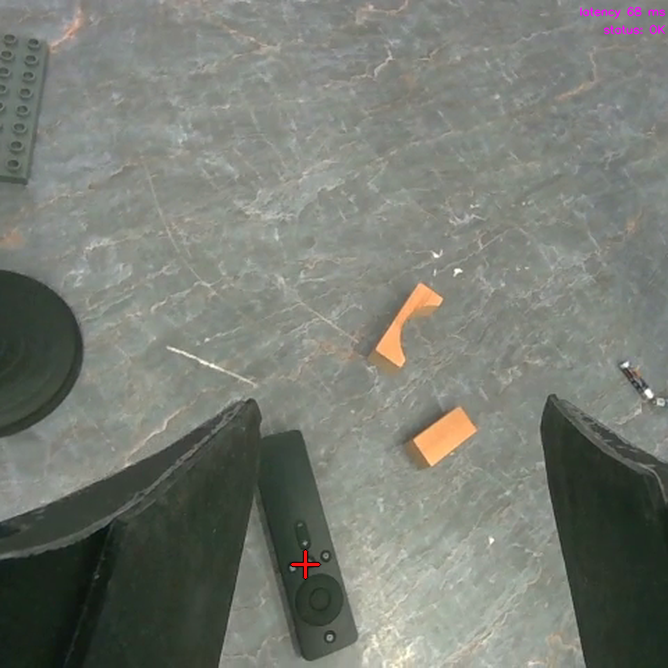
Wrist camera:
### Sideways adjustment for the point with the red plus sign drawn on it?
It comes to 6.8cm left.

